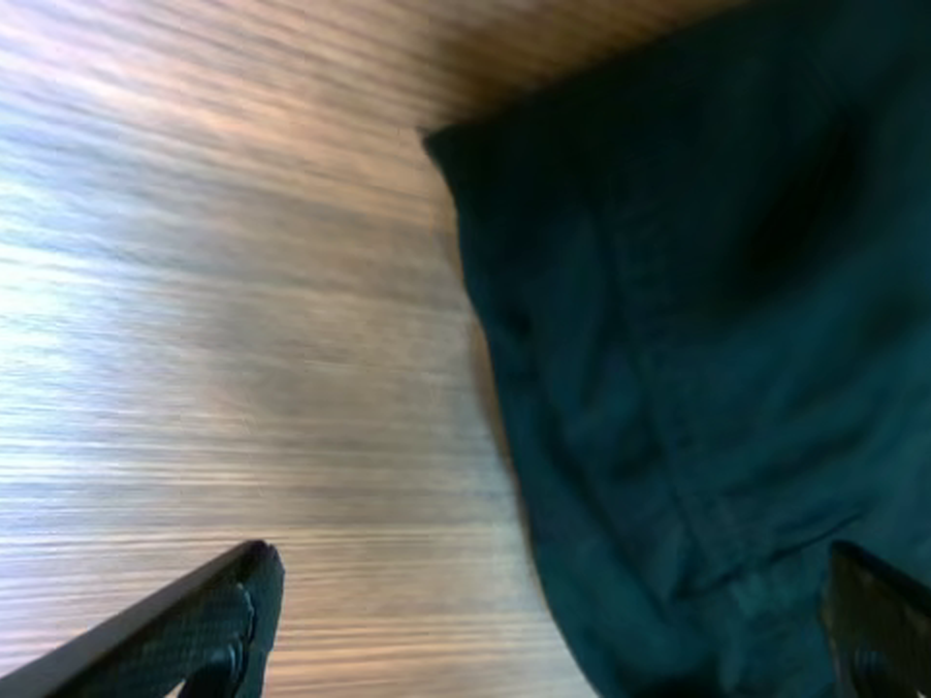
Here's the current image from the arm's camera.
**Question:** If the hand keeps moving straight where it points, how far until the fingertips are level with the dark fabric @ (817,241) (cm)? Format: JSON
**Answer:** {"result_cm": 8.3}

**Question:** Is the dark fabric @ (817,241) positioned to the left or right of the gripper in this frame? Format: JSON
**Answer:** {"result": "right"}

